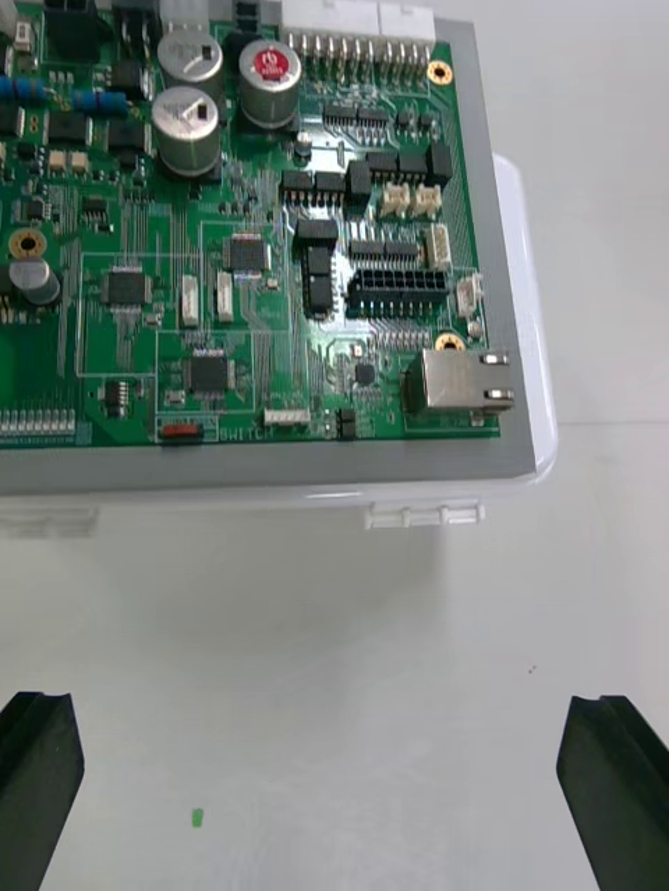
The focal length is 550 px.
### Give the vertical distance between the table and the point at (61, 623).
0.000 meters

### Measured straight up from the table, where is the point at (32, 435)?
0.159 meters

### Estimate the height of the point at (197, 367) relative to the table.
0.160 meters

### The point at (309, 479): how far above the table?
0.158 meters

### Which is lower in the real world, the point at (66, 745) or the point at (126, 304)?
the point at (126, 304)

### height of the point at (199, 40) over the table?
0.177 meters

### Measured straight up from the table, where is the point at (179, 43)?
0.177 meters

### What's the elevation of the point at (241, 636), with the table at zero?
0.000 meters

